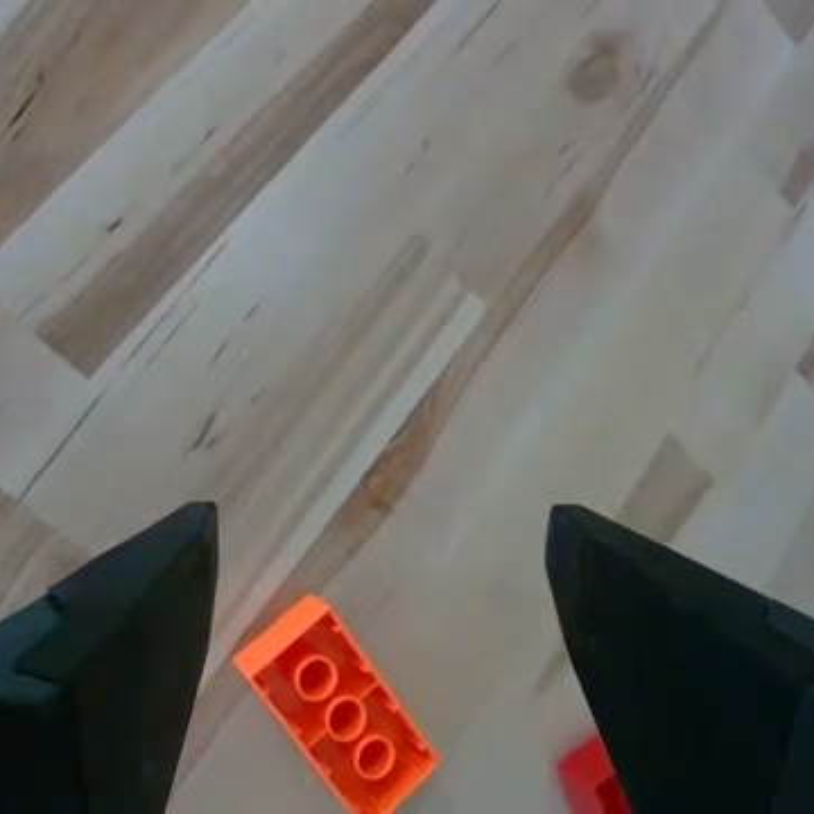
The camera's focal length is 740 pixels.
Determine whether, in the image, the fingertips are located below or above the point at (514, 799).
above

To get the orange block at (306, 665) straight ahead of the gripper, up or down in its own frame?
down

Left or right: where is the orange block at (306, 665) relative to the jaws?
left

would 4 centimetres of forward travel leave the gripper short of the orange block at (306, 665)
yes

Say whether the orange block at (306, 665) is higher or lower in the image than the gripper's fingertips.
lower

